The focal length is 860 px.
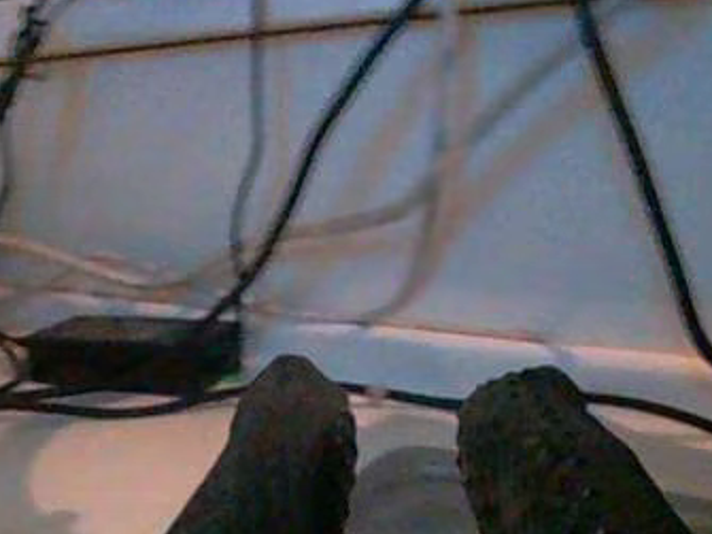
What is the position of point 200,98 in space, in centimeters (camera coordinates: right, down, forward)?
(-8.5, -9.1, 47.7)

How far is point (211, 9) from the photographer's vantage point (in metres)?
0.457

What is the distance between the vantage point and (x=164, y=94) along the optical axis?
49.3 centimetres

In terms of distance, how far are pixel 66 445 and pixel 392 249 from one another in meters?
0.193

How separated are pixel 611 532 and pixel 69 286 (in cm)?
55.9

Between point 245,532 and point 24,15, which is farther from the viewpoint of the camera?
point 24,15

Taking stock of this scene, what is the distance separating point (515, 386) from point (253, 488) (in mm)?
37

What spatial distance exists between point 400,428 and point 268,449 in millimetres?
341

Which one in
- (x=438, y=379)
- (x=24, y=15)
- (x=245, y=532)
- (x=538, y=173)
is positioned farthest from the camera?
(x=24, y=15)

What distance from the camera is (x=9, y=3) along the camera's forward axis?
1.784ft

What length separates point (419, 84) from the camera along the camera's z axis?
1.293ft

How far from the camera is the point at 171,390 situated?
482 mm

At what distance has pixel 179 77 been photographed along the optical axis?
0.484 m

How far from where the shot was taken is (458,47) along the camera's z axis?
14.90 inches

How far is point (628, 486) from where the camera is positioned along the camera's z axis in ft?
0.242

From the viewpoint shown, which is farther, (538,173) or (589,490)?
(538,173)

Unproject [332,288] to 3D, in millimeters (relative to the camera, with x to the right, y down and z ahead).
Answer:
(-13, 12, 467)

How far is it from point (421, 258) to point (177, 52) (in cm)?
18.1

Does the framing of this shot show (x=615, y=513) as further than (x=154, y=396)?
No

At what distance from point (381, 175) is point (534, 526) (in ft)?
1.152

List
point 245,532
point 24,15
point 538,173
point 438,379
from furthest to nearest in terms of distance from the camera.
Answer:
point 24,15 > point 438,379 > point 538,173 > point 245,532

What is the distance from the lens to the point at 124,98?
0.512 m

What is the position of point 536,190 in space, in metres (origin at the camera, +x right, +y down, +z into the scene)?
(0.080, -0.033, 0.383)
